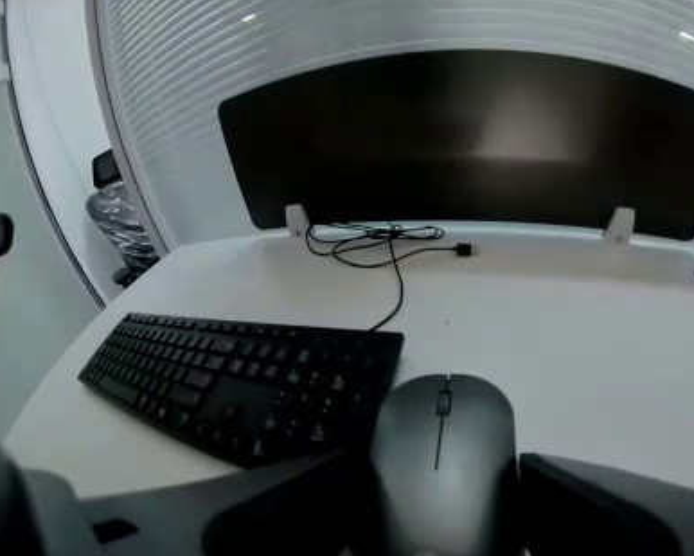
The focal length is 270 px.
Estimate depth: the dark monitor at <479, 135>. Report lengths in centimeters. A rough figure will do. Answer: Approximately 32 centimeters.
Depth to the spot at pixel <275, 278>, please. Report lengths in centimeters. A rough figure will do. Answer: About 40 centimeters.
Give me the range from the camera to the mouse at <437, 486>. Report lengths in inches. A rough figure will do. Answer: Estimated at 3 inches.
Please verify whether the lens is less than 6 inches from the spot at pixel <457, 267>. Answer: no
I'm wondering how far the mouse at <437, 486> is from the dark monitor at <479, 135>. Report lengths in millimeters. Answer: Around 393 millimeters.
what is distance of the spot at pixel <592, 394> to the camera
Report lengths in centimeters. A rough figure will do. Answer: 13 centimeters, roughly.
